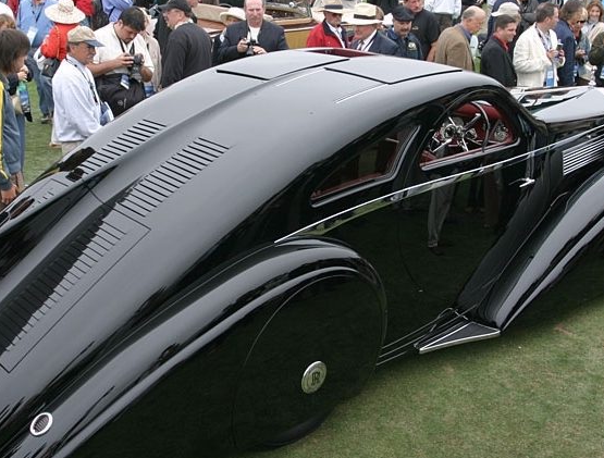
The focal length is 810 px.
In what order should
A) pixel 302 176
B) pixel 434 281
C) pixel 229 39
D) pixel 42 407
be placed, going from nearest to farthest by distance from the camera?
pixel 42 407, pixel 302 176, pixel 434 281, pixel 229 39

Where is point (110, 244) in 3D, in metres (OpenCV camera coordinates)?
(-0.86, 0.07, 3.57)

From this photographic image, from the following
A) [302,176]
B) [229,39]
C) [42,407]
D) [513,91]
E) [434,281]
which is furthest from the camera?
[229,39]

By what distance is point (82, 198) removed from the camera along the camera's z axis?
3826 mm

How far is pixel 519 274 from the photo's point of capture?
498 centimetres

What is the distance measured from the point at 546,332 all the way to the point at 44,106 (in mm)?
6815

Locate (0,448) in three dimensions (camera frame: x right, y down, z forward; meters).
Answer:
(-1.19, 0.87, 3.12)

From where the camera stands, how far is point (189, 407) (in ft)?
10.9

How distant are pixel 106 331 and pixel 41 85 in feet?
23.2

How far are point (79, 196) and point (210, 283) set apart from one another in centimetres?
86

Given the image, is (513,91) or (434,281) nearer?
(434,281)

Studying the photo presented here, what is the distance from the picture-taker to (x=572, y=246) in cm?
509

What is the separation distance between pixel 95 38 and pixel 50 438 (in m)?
3.77

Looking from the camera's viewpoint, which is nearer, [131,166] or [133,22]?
[131,166]

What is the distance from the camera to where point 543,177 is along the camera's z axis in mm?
5212

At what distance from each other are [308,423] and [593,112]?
327 cm

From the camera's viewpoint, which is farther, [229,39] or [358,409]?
[229,39]

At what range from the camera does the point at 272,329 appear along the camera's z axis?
3528mm

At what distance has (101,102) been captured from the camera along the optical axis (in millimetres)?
6390

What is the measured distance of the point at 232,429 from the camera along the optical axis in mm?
3568

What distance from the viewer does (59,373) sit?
3.23 meters

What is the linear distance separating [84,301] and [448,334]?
2278mm

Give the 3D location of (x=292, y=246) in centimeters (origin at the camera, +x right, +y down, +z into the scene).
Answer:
(-5, 8, 374)
